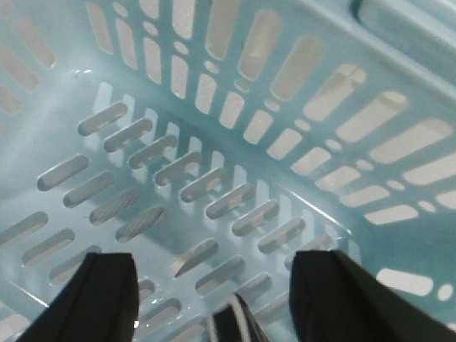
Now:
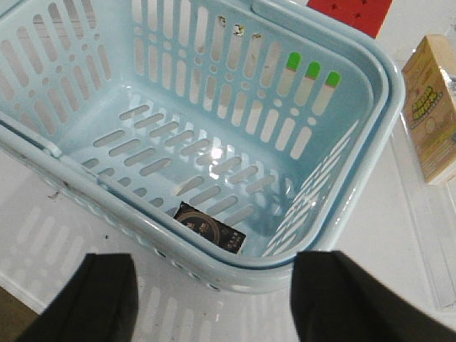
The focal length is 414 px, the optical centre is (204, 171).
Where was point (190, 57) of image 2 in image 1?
[197, 57]
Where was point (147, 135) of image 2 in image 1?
[127, 164]
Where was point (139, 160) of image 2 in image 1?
[114, 213]
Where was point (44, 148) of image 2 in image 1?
out of view
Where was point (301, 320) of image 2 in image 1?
on the gripper
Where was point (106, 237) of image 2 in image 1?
out of view
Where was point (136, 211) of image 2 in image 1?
out of view
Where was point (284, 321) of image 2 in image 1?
out of view
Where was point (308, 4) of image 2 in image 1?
out of view
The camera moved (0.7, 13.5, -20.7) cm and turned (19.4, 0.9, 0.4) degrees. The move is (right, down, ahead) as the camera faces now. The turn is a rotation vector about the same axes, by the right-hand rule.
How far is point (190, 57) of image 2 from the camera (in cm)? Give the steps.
Same point in image 1: (197, 57)
Lens distortion: small
Without the rotation = (197, 57) rotated by (-19.4, -0.9, -0.4) degrees = (190, 200)
Parallax in y = 200 − 57 = 143 px
Pixels from centre = 200 − 171 = 29 px
Depth = (focal length × move down − pixels from centre × move ahead) / parallax = (414 × 13.5 − 29 × (-20.7)) / 143 = (5589 − (-600.3)) / 143 = 6189.3 / 143 = 43.3 cm
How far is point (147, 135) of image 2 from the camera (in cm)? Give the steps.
Same point in image 1: (127, 164)
Lens distortion: small
Without the rotation = (127, 164) rotated by (-19.4, -0.9, -0.4) degrees = (116, 310)
Parallax in y = 310 − 135 = 175 px
Pixels from centre = 310 − 171 = 139 px
Depth = (focal length × move down − pixels from centre × move ahead) / parallax = (414 × 13.5 − 139 × (-20.7)) / 175 = (5589 − (-2877.3)) / 175 = 8466.3 / 175 = 48.4 cm
